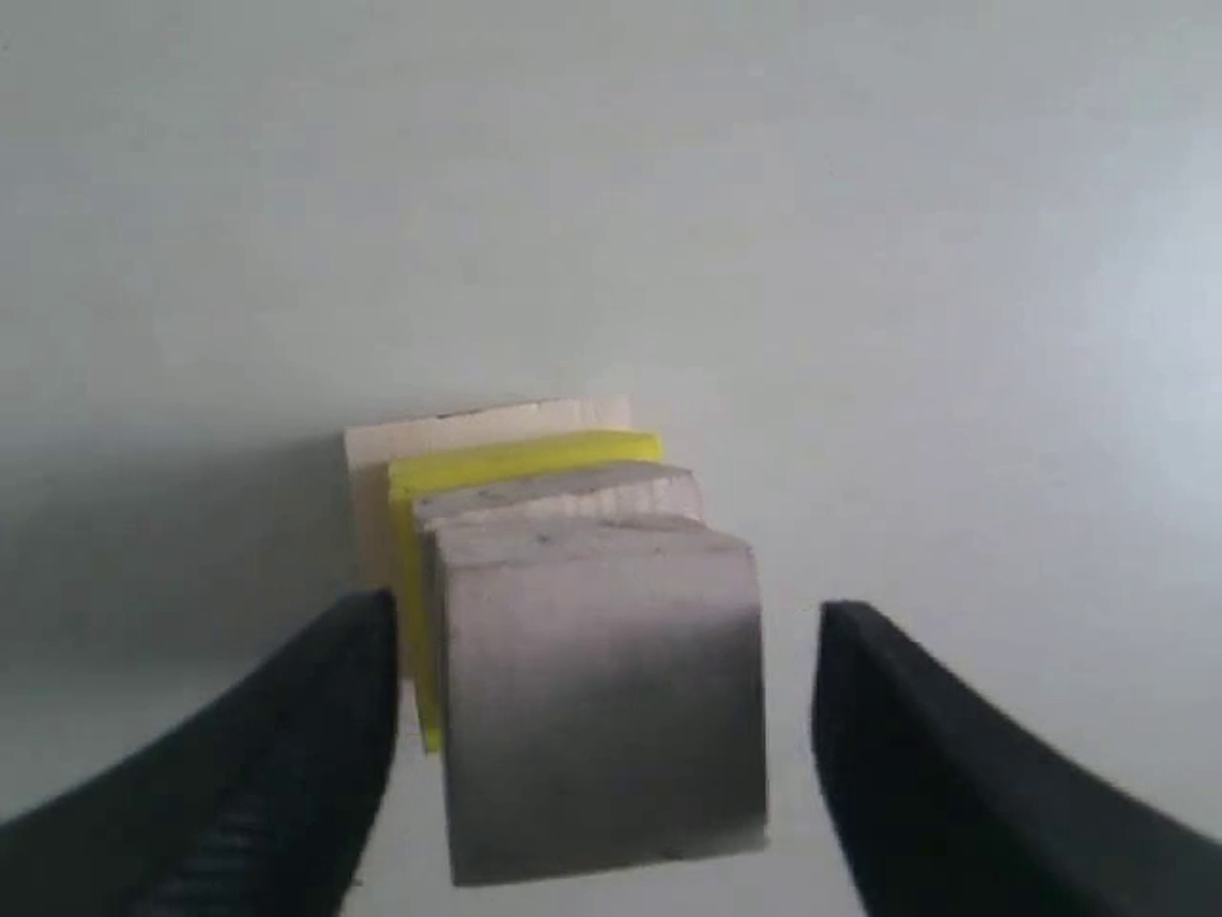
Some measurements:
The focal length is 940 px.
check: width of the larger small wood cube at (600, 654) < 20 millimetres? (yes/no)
No
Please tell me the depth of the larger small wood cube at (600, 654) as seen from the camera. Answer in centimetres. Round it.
Maybe 11 centimetres.
